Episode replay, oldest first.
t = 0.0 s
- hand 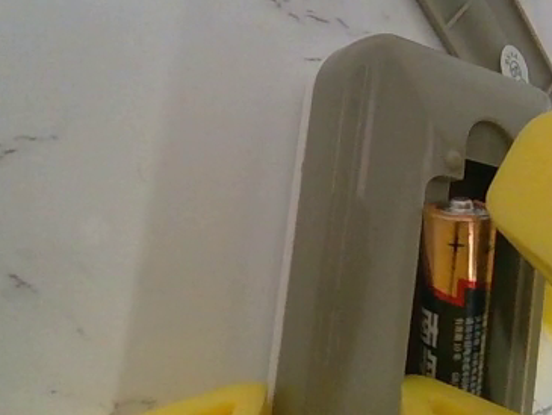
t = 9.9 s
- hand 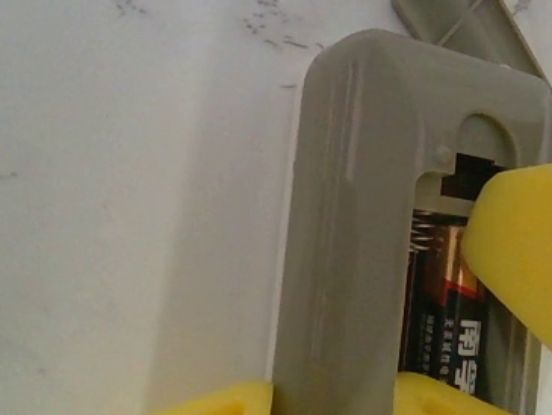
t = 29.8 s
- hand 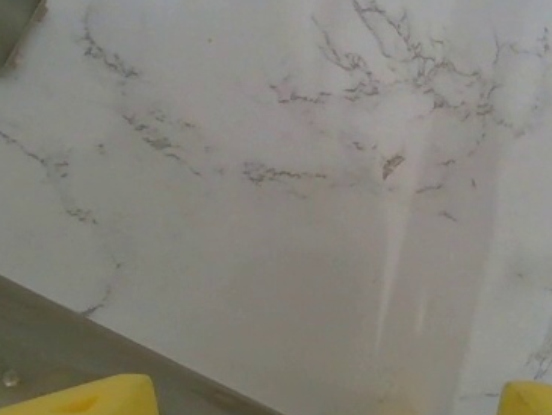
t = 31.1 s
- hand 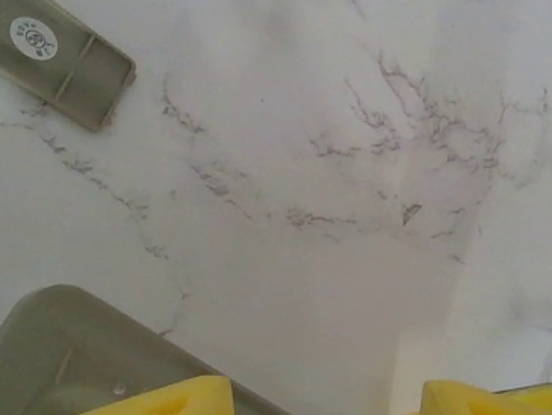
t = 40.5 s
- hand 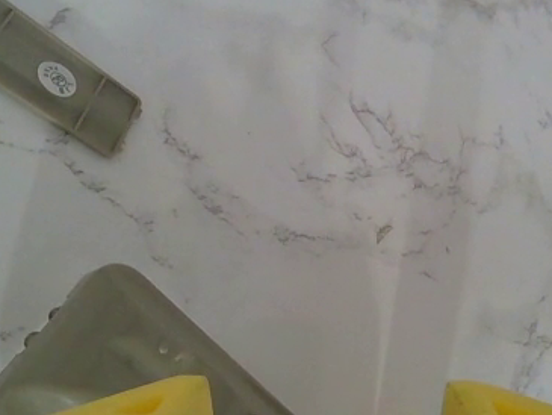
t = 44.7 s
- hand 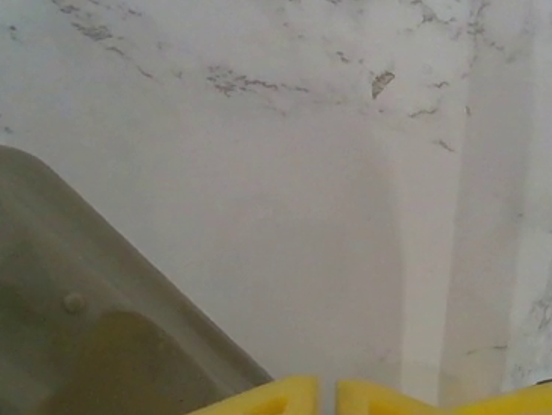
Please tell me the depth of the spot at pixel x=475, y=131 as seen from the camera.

The camera is 207mm from the spot at pixel x=475, y=131.

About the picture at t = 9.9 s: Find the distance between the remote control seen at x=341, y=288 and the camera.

I'd estimate 84mm.

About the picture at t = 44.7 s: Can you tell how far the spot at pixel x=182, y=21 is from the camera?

131mm from the camera.

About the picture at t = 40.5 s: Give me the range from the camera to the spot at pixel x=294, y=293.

Looks like 212mm.

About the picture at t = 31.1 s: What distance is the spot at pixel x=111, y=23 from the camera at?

About 164mm.

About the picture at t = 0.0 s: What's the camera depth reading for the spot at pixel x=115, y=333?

Approximately 85mm.

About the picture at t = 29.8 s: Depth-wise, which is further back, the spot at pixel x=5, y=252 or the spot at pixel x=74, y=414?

My answer is the spot at pixel x=5, y=252.

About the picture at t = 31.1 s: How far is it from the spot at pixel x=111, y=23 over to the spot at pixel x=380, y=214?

Close to 112mm.

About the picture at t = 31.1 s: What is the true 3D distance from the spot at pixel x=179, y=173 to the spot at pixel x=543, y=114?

Close to 238mm.

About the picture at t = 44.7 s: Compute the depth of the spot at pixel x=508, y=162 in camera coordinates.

It's about 221mm away.

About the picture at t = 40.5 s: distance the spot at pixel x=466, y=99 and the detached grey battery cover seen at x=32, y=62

Best guess: 250mm.

